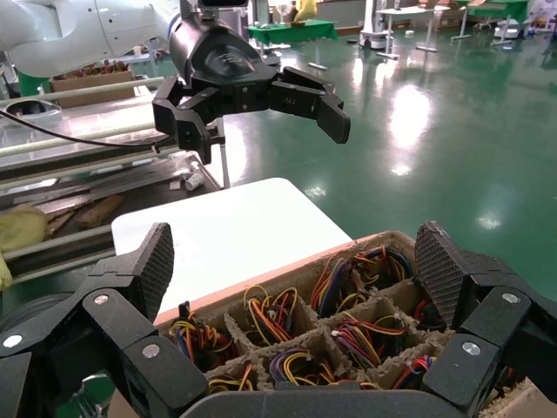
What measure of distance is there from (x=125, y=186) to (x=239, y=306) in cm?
147.2

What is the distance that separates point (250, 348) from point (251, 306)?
55mm

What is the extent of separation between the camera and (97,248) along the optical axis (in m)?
1.50

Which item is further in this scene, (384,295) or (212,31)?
(384,295)

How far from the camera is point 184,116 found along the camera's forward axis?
270 mm

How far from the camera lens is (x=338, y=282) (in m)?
0.49

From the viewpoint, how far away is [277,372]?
1.294 feet

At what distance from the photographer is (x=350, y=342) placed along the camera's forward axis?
41.6 centimetres

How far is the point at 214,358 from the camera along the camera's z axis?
444mm

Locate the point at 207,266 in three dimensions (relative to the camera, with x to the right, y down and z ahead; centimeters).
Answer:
(-17.1, 14.0, 91.0)

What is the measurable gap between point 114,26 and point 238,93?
304mm

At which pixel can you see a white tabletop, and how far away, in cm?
[218,236], 101.2 cm

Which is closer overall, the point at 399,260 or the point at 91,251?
the point at 399,260

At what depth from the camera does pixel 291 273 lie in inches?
20.14

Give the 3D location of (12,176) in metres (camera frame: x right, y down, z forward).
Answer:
(-0.874, -0.107, 1.216)

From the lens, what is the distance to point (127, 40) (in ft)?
1.72

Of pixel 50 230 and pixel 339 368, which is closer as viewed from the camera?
pixel 339 368

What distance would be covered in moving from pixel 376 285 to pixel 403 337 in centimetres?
10.5
